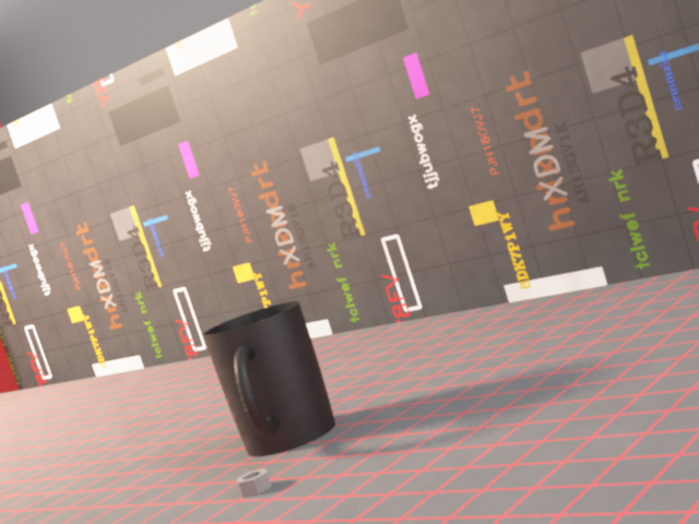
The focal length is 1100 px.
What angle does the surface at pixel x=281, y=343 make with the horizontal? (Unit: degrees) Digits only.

89

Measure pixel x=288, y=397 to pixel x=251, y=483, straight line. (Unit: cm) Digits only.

9.4

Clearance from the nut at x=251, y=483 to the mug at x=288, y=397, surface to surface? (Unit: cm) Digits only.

3.5

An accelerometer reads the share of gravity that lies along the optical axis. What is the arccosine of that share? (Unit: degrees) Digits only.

84

